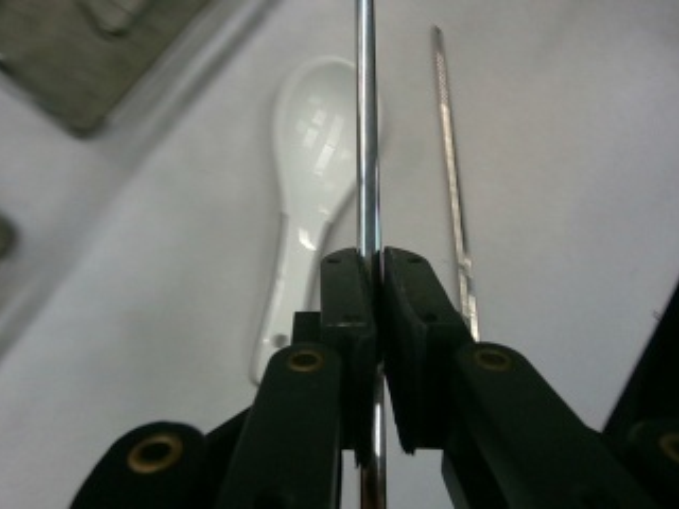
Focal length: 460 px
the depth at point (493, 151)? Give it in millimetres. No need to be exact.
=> 210 mm
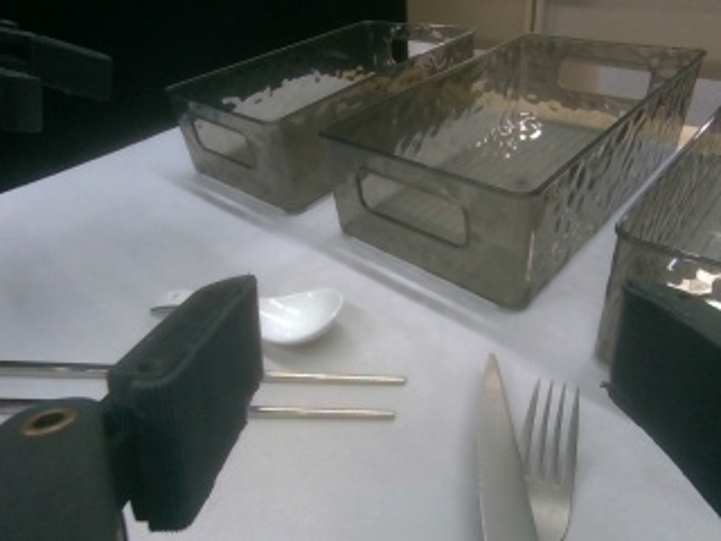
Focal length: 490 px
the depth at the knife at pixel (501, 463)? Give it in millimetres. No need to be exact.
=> 199 mm
